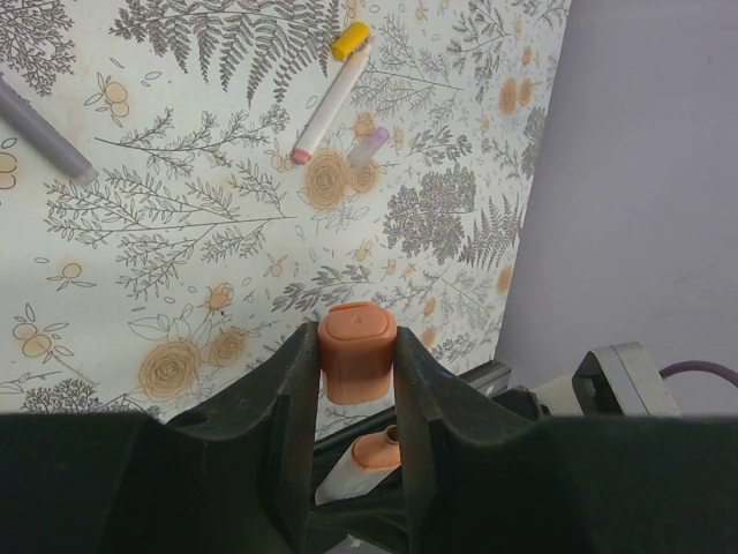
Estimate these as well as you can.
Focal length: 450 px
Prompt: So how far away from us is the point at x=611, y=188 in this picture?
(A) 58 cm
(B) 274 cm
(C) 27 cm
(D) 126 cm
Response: (A) 58 cm

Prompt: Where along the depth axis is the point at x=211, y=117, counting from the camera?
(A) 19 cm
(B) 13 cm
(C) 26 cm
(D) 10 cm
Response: (C) 26 cm

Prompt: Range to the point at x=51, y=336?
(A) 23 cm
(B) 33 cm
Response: (A) 23 cm

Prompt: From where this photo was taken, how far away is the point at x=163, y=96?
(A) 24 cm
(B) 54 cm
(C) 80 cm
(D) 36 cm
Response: (A) 24 cm

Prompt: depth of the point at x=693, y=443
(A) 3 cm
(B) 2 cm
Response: (A) 3 cm

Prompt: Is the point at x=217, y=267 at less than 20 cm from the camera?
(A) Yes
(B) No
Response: (B) No

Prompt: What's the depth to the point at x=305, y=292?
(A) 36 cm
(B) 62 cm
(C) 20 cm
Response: (A) 36 cm

